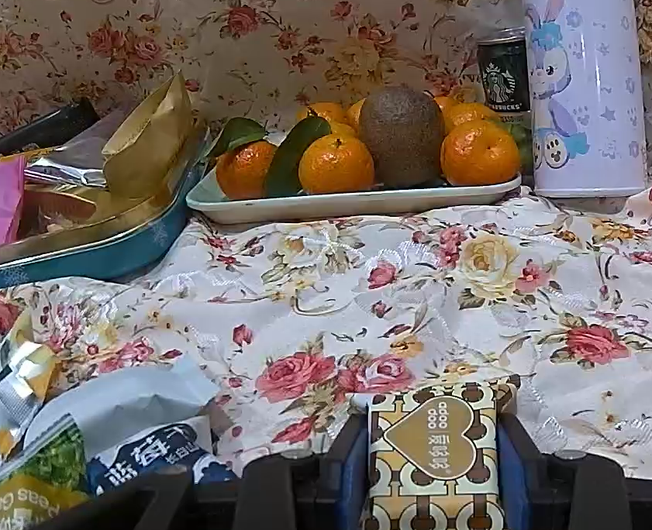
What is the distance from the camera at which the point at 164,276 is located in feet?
0.913

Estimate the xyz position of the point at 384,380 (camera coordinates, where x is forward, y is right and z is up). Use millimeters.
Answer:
(190, 19, -38)

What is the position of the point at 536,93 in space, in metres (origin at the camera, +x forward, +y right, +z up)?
(0.287, 0.110, 0.094)

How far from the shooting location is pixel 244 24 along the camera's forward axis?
38.4 centimetres

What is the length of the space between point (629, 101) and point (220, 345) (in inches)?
9.12

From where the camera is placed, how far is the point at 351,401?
180 mm

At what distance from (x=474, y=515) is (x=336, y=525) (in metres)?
0.039

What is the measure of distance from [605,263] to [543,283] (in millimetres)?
28

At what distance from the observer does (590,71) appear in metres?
0.261

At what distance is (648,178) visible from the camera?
0.898ft

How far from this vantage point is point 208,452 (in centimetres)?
15.4

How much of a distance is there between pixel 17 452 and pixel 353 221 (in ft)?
0.587

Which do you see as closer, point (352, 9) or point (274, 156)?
point (274, 156)

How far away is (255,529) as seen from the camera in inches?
2.76

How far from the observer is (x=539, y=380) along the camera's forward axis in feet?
0.585

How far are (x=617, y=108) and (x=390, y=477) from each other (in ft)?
0.760

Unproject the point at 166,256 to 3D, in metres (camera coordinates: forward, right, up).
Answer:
(0.294, -0.084, 0.005)

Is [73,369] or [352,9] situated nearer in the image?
[73,369]

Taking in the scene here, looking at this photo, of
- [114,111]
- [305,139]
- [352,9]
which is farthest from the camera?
[114,111]

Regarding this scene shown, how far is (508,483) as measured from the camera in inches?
4.18

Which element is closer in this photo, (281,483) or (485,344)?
(281,483)

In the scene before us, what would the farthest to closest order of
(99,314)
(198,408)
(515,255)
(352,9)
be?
(352,9) → (99,314) → (515,255) → (198,408)

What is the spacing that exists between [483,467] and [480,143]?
21.3 cm
